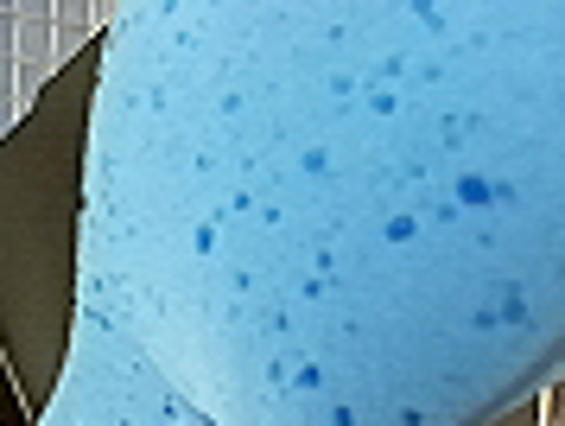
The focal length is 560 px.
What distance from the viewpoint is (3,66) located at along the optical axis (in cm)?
66.4

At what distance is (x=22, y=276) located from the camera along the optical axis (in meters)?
0.42

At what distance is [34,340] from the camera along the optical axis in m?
0.43

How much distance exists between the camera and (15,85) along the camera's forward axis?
66.7 centimetres

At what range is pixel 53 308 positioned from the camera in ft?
1.36

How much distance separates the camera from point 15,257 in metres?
0.42

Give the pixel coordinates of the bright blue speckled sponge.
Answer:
[352,168]

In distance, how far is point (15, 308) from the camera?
43.1cm

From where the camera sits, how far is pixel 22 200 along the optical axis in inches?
16.01
